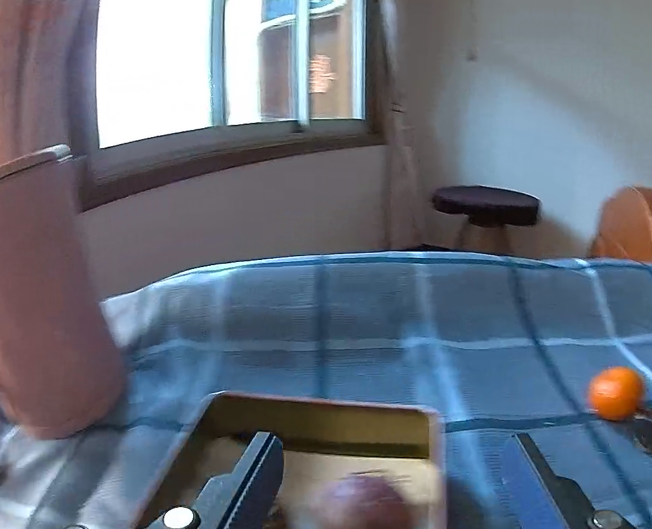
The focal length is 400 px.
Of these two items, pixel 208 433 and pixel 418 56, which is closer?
pixel 208 433

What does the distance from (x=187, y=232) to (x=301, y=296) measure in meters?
1.004

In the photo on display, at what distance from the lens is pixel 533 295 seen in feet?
1.240

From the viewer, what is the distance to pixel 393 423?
0.225 m

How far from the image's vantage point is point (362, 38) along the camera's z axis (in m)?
2.088

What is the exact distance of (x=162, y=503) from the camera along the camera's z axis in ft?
0.571

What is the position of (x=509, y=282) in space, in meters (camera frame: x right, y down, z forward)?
(0.192, 0.015, 0.388)

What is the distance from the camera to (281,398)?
0.775 feet

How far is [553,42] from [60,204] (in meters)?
2.613

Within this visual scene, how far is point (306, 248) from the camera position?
1.886 meters

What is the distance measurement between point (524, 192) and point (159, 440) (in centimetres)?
254.4

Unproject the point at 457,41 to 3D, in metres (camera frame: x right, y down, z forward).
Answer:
(0.775, -1.509, 2.209)

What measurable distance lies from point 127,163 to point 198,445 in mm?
1110

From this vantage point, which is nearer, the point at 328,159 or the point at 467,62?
the point at 328,159

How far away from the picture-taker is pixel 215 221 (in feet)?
4.529

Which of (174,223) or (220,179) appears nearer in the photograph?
(174,223)

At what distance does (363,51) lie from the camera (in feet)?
6.949
